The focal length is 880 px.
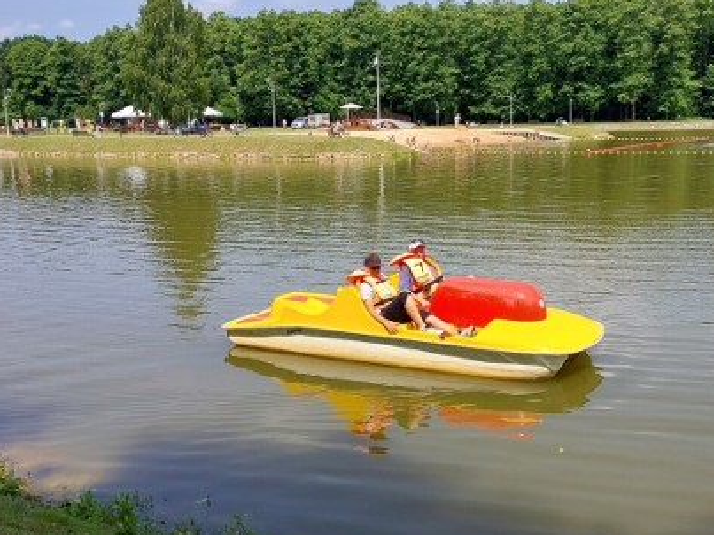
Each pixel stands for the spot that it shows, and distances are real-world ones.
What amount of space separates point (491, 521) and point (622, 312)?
7537mm

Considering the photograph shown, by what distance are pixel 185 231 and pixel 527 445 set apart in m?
18.2

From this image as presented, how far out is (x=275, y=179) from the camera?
1663 inches

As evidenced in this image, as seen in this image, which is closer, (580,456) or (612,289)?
(580,456)

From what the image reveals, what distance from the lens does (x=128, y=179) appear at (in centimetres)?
4491

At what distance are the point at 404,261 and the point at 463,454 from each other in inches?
161

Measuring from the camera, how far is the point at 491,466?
882cm

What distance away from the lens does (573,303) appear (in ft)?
49.1

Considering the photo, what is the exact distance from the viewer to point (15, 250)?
77.0 ft

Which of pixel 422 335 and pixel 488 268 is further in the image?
pixel 488 268

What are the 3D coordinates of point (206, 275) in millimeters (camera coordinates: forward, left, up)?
(19372, 3259, -177)

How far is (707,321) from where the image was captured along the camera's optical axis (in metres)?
13.4

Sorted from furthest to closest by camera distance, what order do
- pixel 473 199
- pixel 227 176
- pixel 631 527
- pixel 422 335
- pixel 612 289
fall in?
1. pixel 227 176
2. pixel 473 199
3. pixel 612 289
4. pixel 422 335
5. pixel 631 527

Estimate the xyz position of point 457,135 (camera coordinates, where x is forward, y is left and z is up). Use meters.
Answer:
(72.00, -8.33, 10.87)

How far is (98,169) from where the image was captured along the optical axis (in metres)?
53.2

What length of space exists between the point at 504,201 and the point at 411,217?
15.4 feet

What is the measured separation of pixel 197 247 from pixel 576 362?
13.4m

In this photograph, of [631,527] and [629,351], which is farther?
[629,351]

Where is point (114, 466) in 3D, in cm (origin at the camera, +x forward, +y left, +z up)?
(915, 247, -204)

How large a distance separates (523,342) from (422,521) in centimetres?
390

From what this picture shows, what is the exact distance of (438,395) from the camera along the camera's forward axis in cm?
1098

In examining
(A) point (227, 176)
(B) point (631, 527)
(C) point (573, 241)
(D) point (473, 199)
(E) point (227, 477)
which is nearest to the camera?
(B) point (631, 527)

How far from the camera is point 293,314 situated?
12.8 meters
